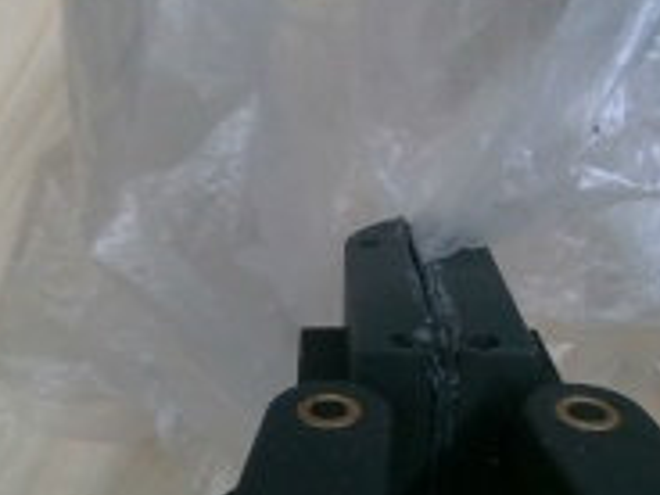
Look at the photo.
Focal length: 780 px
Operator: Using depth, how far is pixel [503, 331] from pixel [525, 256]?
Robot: I get 4.5 cm.
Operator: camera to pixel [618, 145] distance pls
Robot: 12.3 cm from the camera.
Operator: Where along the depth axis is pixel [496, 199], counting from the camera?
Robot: I'd say 11.8 cm.
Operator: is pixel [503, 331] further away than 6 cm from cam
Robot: yes
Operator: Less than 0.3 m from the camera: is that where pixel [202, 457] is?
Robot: yes
